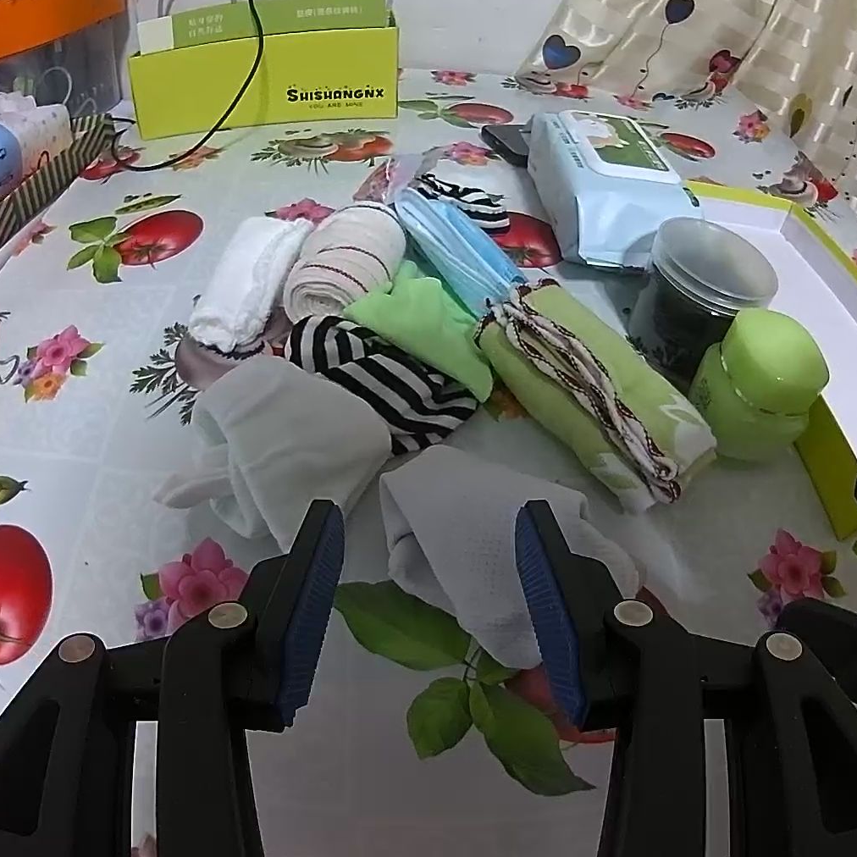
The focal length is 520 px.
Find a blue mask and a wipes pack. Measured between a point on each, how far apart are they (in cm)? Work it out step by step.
Blue mask: pixel (454, 247), depth ≈ 25.9 cm
Wipes pack: pixel (600, 178), depth ≈ 27.2 cm
Difference in the image plane ≈ 9.9 cm
Depth difference = 27.2 - 25.9 = 1.3 cm
Distance = sqrt(difference in the image plane^2 + depth difference^2) = sqrt(9.9^2 + 1.3^2) = 10.0 cm
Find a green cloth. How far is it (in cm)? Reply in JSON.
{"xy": [419, 324], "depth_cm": 22.4}
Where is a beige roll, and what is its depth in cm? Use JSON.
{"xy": [346, 262], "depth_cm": 22.8}
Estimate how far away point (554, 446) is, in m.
0.219
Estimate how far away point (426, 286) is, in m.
0.250
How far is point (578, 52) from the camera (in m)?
0.535
